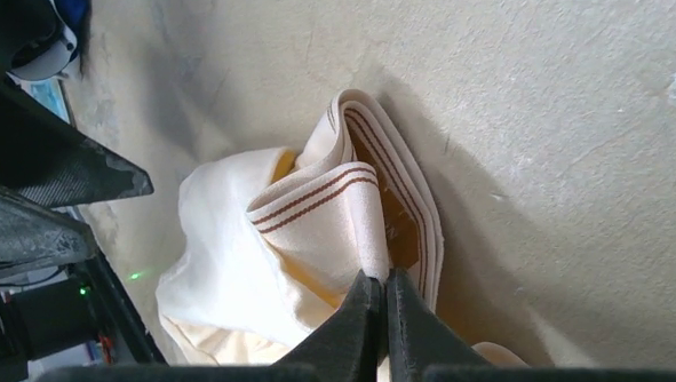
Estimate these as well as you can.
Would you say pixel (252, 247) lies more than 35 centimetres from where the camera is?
no
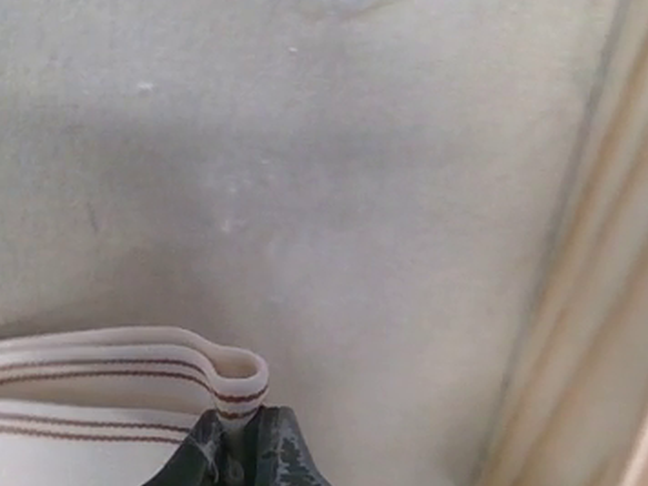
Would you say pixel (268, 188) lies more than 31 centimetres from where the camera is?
no
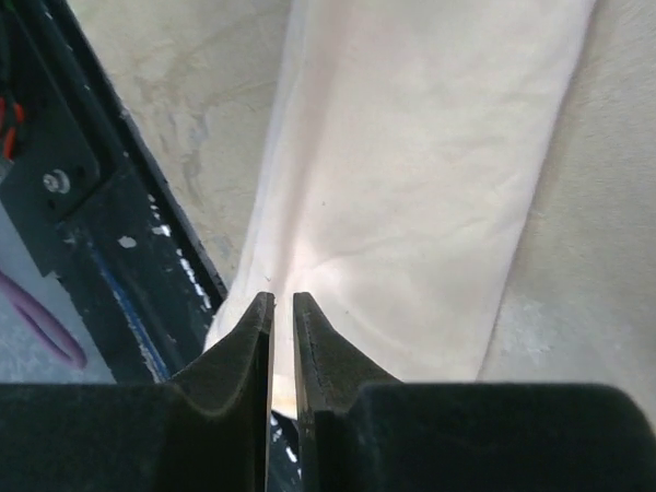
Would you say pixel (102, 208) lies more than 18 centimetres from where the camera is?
yes
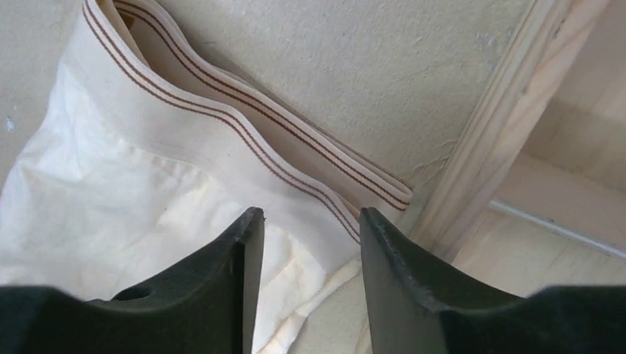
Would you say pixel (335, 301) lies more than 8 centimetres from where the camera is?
yes
